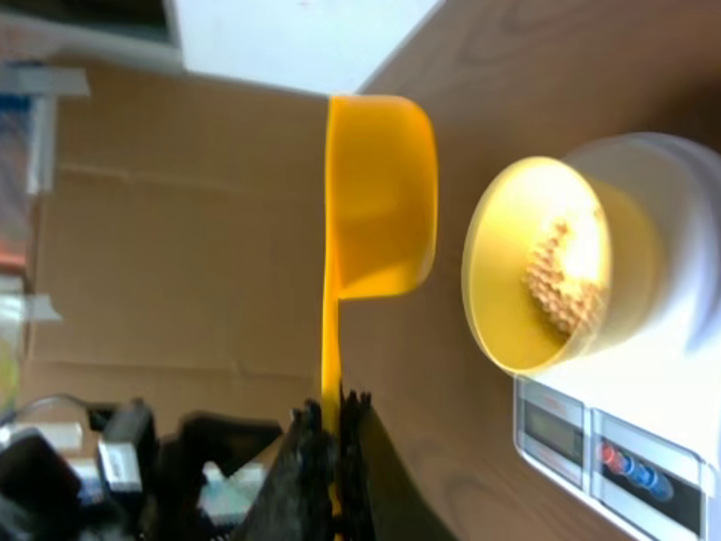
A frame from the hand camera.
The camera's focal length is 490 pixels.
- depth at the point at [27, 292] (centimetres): 88.1
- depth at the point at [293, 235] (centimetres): 102.0
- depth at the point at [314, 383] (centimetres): 105.1
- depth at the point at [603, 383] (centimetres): 29.6
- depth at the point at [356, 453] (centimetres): 7.4
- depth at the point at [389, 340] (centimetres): 68.6
